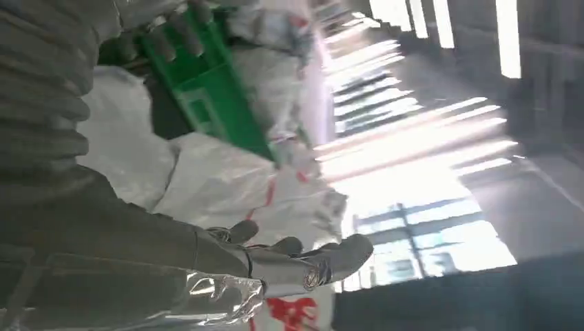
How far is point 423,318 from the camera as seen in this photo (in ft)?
0.756
